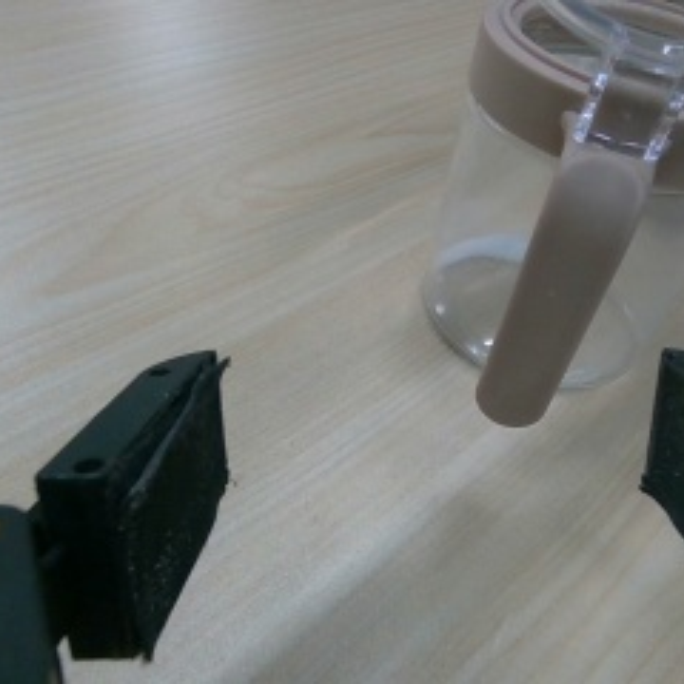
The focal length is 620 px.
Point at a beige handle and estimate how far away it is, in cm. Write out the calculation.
Location: (602, 180)
Edge pixels: (521, 273), (601, 303)
Size in pixels = √((601 - 521)² + (303 - 273)²) = 85 px
Actual size ≈ 1.7 cm
Distance from the camera = focal length · actual size / size in pixels = 620 · 1.7 / 85 = 12.4 cm
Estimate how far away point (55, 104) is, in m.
0.270
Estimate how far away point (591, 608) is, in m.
0.149
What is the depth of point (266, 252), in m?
0.222
